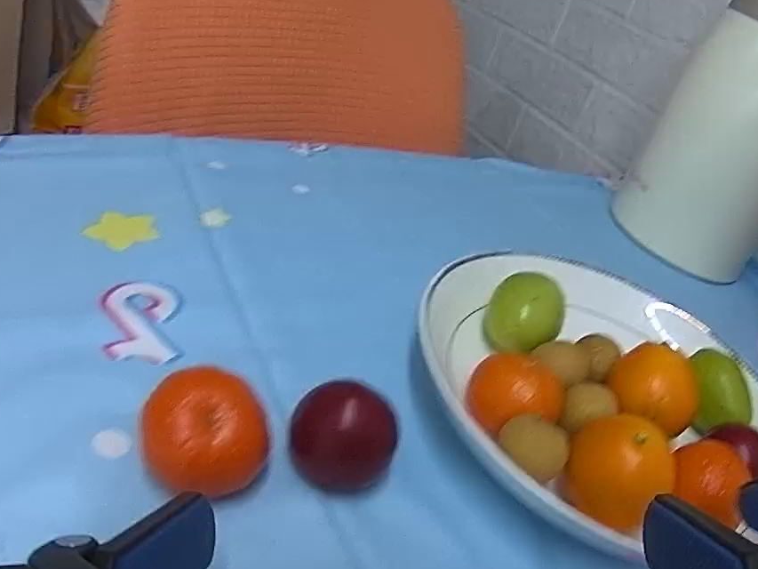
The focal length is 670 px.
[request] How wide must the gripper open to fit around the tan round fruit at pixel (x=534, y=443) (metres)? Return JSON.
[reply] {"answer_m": 0.026}
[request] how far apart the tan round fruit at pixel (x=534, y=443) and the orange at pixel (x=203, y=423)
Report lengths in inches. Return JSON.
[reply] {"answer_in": 4.4}
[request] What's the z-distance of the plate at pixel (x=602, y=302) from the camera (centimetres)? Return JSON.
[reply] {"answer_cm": 36.3}
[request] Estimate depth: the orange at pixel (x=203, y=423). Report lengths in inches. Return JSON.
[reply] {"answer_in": 7.4}
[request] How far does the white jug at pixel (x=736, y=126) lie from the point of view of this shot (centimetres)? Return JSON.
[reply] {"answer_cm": 43.5}
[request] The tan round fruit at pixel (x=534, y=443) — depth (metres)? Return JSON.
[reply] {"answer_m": 0.229}
